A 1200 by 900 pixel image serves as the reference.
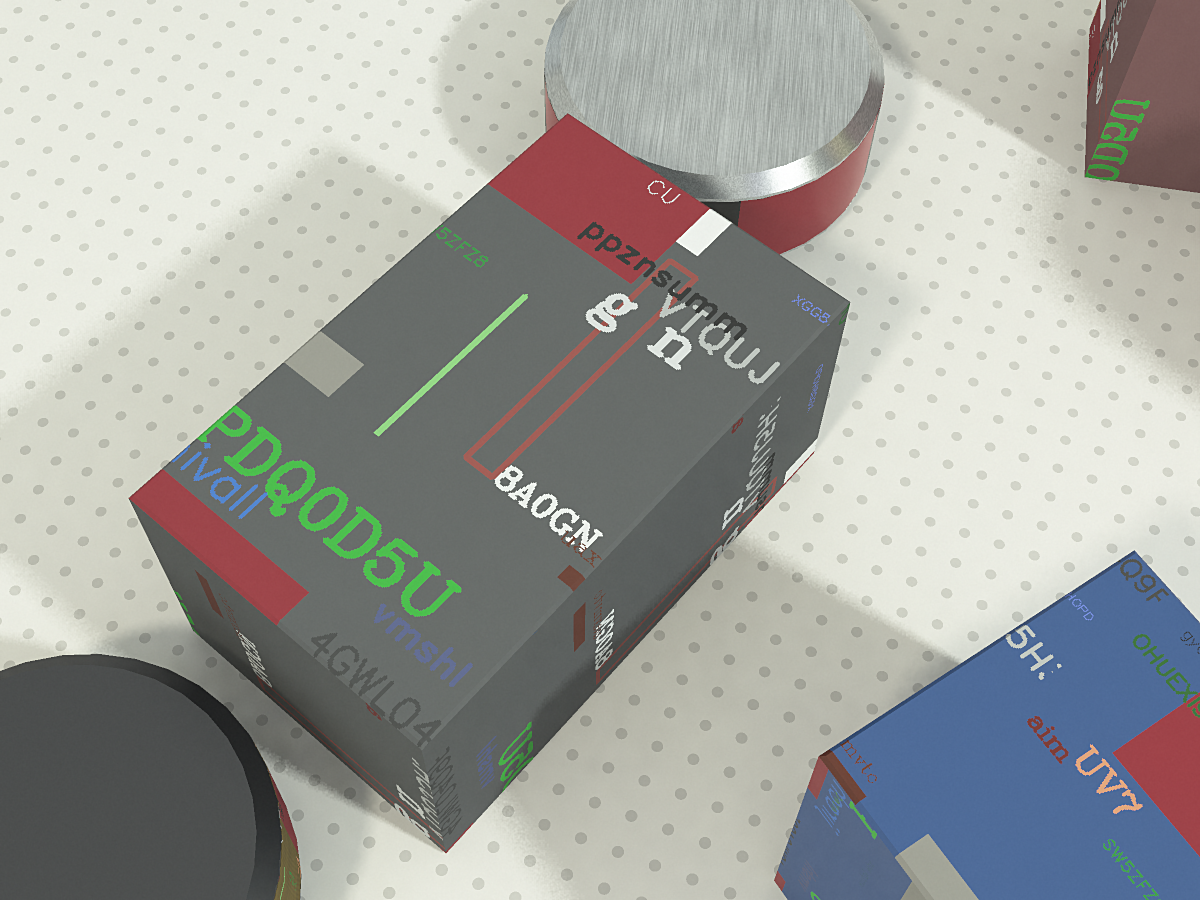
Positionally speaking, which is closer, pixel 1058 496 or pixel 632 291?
pixel 632 291

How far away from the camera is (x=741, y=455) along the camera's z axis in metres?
0.348

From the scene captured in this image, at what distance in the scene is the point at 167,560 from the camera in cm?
33.7

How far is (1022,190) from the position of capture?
1.444 feet

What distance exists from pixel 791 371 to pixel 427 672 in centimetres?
9.7

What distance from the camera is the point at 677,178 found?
0.398m

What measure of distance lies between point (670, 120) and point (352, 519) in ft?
0.468

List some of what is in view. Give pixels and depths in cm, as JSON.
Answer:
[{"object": "box", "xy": [497, 470], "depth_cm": 32.3}]

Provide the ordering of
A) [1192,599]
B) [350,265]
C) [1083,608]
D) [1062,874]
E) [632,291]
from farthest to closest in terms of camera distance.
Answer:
[350,265]
[1192,599]
[632,291]
[1083,608]
[1062,874]

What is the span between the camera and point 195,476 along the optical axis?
1.056ft

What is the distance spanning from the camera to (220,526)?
317 mm

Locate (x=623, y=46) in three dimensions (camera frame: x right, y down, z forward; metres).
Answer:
(0.006, -0.100, 0.417)

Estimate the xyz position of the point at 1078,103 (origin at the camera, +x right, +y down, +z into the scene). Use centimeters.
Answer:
(13.0, -9.4, 45.5)

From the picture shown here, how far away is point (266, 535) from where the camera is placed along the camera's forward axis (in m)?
0.316

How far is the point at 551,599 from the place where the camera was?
1.016 ft

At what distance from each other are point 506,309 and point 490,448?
33mm

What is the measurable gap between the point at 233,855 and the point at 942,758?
0.434ft

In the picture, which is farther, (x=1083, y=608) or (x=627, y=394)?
(x=627, y=394)
